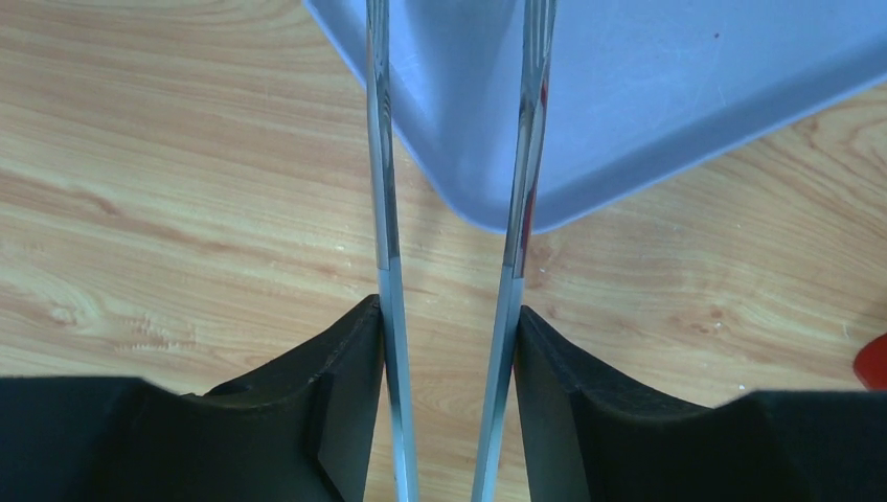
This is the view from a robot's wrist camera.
Input: Would turning the camera left swing it away from or toward the tray at 685,75?
Output: away from
Input: To shove the red lid at 866,358 toward the middle of the image, which side of it do you press on, left or right?
Output: right
